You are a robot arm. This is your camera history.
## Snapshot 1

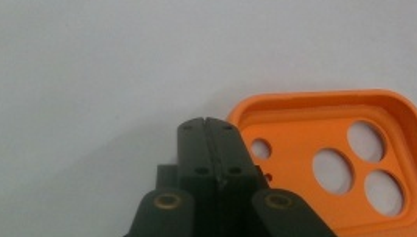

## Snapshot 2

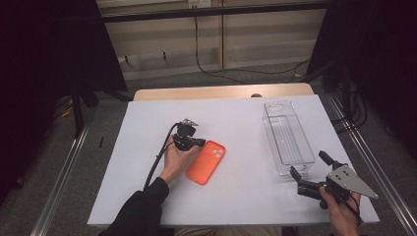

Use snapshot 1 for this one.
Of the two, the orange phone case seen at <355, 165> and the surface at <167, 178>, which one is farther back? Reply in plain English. The farther one is the orange phone case seen at <355, 165>.
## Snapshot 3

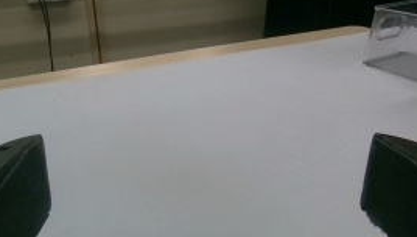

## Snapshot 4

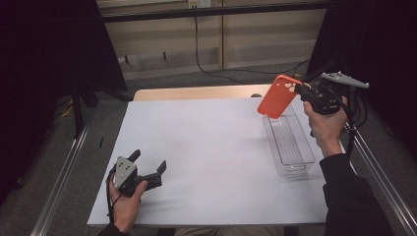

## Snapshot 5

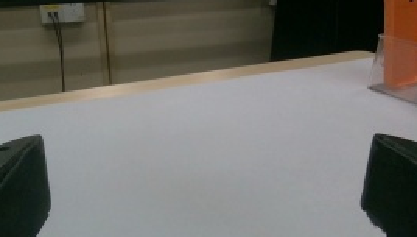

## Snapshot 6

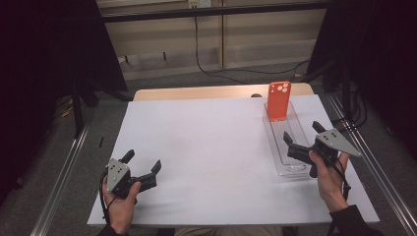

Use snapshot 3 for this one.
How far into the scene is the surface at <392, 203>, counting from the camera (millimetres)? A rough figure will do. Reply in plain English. Somewhere near 87 millimeters.
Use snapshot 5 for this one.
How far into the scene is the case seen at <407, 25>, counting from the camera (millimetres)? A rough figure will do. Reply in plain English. Roughly 480 millimeters from the viewpoint.
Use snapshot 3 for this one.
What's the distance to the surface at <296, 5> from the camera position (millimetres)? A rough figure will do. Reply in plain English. Looks like 1438 millimeters.
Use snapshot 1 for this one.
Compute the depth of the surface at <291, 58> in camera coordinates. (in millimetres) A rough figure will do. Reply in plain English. About 148 millimeters from the camera.
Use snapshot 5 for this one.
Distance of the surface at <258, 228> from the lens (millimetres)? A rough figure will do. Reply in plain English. It's about 236 millimeters away.
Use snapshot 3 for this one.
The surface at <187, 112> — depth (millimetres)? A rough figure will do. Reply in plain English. About 336 millimeters.
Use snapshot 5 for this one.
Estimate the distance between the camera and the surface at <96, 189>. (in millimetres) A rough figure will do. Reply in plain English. Roughly 261 millimeters from the viewpoint.
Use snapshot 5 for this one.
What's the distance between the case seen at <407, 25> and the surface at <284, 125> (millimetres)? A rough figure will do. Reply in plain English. Just about 245 millimeters.
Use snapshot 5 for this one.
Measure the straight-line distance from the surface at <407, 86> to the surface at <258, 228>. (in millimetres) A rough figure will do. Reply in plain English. That's roughly 320 millimeters.
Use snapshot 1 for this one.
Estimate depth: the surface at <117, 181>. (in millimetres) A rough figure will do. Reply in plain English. Roughly 105 millimeters from the viewpoint.
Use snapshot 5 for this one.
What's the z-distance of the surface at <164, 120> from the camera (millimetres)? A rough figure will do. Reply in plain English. Depth: 373 millimeters.
